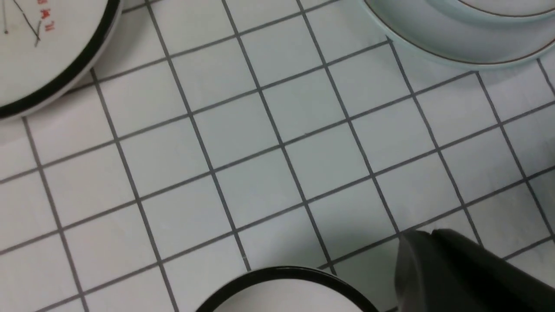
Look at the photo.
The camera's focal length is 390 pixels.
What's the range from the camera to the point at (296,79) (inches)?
Around 10.2 in
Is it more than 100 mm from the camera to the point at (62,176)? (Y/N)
Y
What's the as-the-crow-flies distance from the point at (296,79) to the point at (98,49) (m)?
Around 0.121 m
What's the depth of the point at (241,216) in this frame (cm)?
Around 24.3 cm
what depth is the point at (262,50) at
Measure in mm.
Around 261 mm
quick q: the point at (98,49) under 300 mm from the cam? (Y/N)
Y
